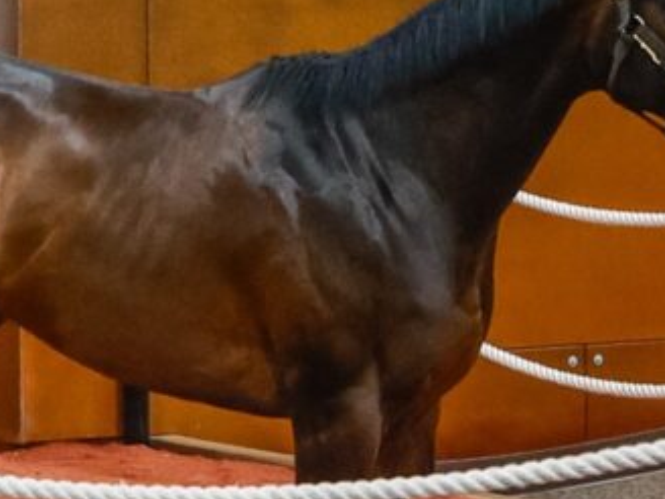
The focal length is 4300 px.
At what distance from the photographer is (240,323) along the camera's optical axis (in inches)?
332

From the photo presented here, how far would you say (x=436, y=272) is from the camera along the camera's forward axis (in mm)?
8282

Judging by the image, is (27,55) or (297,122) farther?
(27,55)

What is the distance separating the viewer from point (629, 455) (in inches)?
255

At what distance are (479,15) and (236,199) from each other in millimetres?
594

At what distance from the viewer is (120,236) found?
847cm

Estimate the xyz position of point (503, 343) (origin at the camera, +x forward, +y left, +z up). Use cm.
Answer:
(1524, -61, -33)

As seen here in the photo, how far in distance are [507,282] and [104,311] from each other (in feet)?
22.3

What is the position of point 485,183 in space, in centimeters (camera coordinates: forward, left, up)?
(839, -30, 13)

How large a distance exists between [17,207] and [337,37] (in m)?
6.67

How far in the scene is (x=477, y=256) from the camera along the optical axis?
8.42 meters

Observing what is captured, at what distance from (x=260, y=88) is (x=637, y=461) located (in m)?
2.33

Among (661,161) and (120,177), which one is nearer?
(120,177)

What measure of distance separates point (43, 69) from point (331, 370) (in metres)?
1.05

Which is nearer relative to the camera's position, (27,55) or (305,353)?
(305,353)

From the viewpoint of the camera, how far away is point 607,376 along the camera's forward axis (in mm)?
15490

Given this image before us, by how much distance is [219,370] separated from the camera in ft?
27.8

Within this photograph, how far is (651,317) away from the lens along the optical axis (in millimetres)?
15592

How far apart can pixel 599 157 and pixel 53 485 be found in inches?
357

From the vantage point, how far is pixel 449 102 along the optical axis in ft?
27.6

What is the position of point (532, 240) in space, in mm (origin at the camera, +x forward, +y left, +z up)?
(15256, -708, 32)
